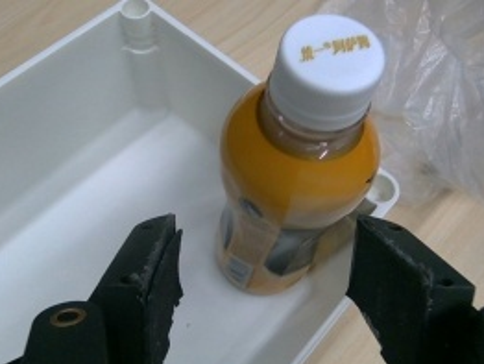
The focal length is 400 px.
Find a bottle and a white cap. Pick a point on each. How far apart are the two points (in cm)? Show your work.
Bottle: pixel (300, 154), depth ≈ 12.6 cm
White cap: pixel (329, 61), depth ≈ 10.6 cm
Offset across the image ≈ 2.2 cm
Depth offset = 12.6 − 10.6 = 2.0 cm
Total distance = √(offset across the image² + depth offset²) = √(2.2² + 2.0²) = 3.0 cm
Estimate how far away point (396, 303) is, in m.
0.082
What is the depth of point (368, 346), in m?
0.238
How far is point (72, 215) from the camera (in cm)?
26.5
